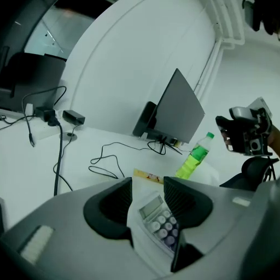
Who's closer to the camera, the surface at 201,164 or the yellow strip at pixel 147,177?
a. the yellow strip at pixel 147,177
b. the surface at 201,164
a
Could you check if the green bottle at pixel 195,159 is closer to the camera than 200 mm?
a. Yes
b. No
b
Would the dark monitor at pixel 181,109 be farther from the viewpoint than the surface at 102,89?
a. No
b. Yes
b
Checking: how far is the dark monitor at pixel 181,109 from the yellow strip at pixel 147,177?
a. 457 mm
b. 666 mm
a
